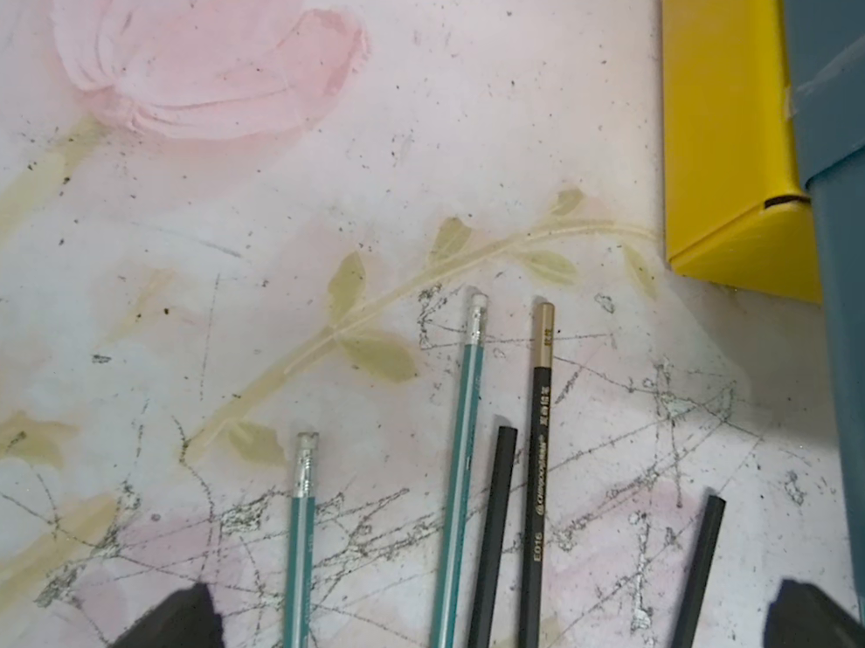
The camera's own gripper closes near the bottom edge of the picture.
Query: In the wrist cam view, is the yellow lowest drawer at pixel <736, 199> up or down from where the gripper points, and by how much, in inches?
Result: Up: 0.7 inches
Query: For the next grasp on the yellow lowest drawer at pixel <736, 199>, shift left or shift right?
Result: Right
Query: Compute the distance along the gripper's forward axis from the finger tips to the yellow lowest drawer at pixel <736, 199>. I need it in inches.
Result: Approximately 5.7 inches
